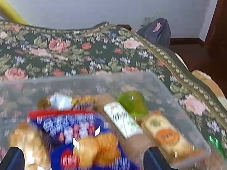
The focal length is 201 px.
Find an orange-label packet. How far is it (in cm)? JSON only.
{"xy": [166, 138], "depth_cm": 22.4}
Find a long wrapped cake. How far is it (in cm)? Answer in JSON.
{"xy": [122, 120], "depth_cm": 23.3}
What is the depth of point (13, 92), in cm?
24.7
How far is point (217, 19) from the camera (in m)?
1.634
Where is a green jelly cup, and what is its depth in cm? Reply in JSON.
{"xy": [133, 103], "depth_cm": 27.6}
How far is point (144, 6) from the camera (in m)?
1.513
